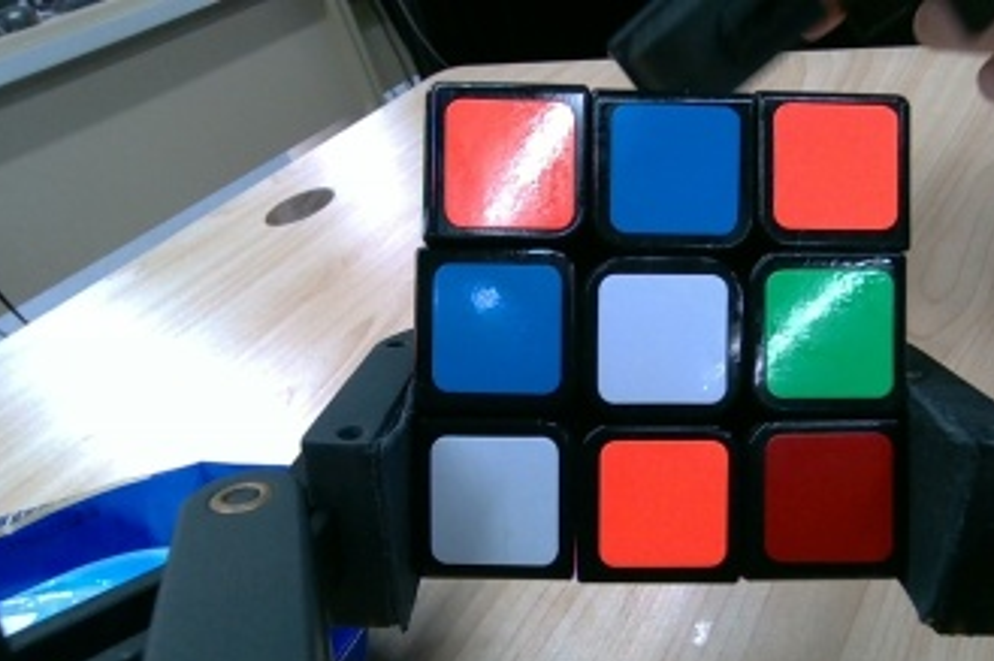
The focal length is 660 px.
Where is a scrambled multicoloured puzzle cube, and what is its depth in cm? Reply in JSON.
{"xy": [663, 279], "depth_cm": 7.7}
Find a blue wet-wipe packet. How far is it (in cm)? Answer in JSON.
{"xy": [43, 556], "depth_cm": 18.5}
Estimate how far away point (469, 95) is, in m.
0.076
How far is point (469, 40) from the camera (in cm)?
129.6
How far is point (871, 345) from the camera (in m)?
0.077
